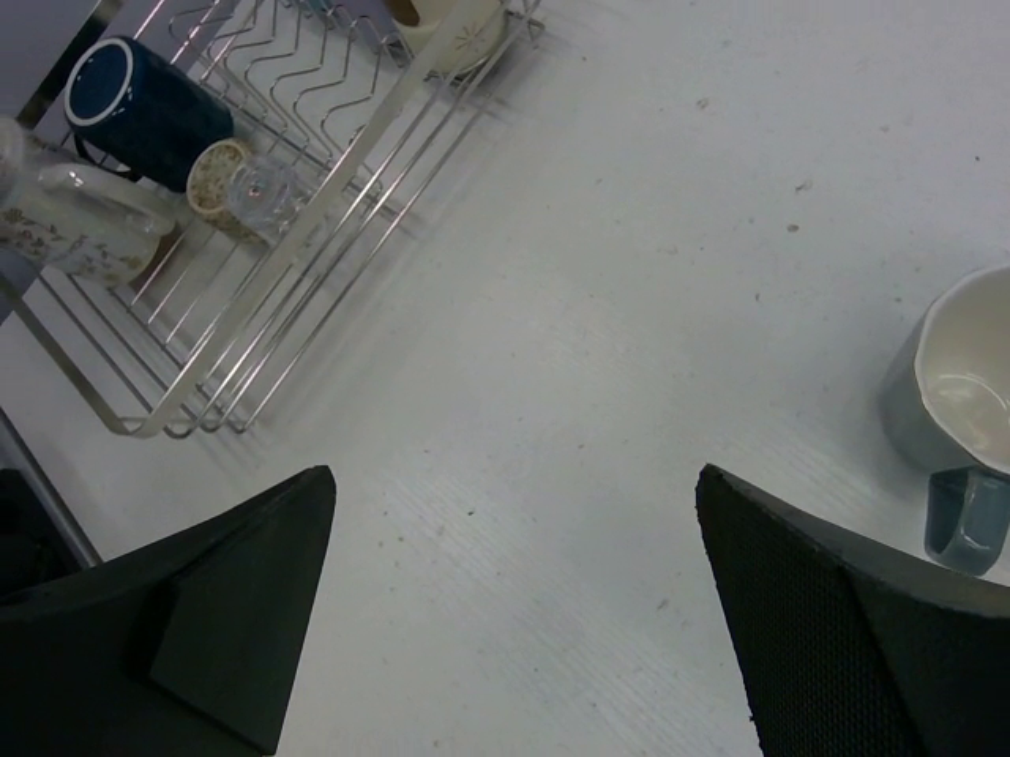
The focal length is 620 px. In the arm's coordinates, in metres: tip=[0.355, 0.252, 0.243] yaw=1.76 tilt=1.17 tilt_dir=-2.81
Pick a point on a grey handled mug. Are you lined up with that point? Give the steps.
Grey handled mug: pixel (958, 398)
Spot straight below the gripper: (649, 519)
Offset right in the image: about 0.161 m
Offset up in the image: about 0.056 m
Image right, in the arm's axes = (cos(yaw), sin(yaw)) = (cos(1.76), sin(1.76)) = (-0.188, 0.982)
Image up, in the arm's axes = (-sin(yaw), cos(yaw)) = (-0.982, -0.188)
Move = offset right * image right + offset up * image up = 0.161 * (-0.188, 0.982) + 0.056 * (-0.982, -0.188) = (-0.085, 0.148) m
Goal = tip + move = (0.355, 0.252) + (-0.085, 0.148) = (0.270, 0.400) m
Length of the move = sqrt((-0.085)^2 + 0.148^2) = 0.171 m
Lined up (within 0.02 m)? 0.171 >= 0.02, so no
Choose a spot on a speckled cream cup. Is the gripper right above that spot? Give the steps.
Speckled cream cup: pixel (212, 172)
Spot straight below the gripper: (649, 519)
Offset right in the image: about -0.292 m
Offset up in the image: about 0.252 m
Image right, in the arm's axes = (cos(yaw), sin(yaw)) = (cos(1.76), sin(1.76)) = (-0.188, 0.982)
Image up, in the arm's axes = (-sin(yaw), cos(yaw)) = (-0.982, -0.188)
Move = offset right * image right + offset up * image up = -0.292 * (-0.188, 0.982) + 0.252 * (-0.982, -0.188) = (-0.193, -0.334) m
Goal = tip + move = (0.355, 0.252) + (-0.193, -0.334) = (0.162, -0.082) m
Length of the move = sqrt((-0.193)^2 + (-0.334)^2) = 0.386 m
Lined up (within 0.02 m)? 0.386 >= 0.02, so no
